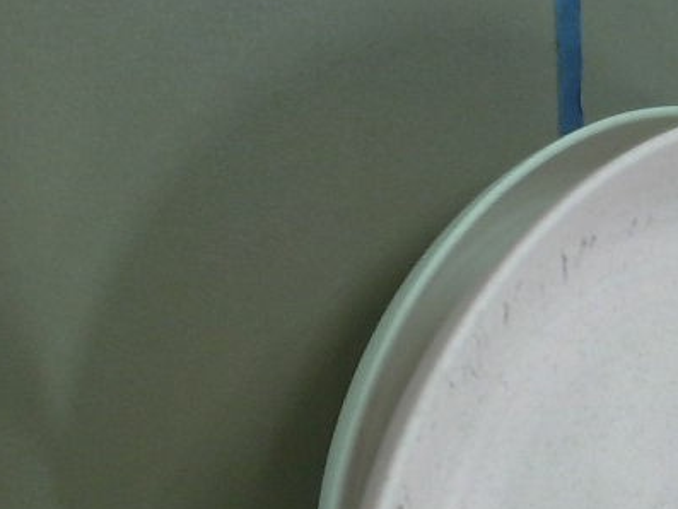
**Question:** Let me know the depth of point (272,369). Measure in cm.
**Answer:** Depth: 19.4 centimeters.

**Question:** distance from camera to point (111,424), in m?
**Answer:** About 0.175 meters.

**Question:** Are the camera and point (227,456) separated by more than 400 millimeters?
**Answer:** no

